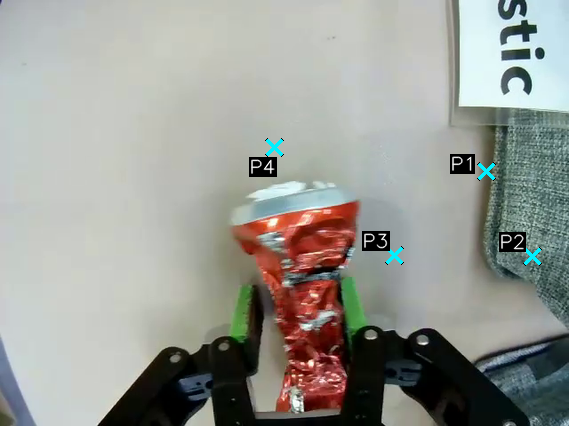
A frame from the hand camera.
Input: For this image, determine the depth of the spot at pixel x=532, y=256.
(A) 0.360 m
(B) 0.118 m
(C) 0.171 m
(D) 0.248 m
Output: (B) 0.118 m
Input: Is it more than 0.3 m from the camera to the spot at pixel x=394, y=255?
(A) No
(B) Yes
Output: (A) No
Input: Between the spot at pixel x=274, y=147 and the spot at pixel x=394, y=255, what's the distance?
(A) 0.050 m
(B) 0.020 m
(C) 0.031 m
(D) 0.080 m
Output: (D) 0.080 m
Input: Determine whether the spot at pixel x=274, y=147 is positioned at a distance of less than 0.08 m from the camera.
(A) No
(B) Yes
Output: (A) No
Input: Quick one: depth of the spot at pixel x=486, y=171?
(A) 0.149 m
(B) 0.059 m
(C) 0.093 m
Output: (A) 0.149 m
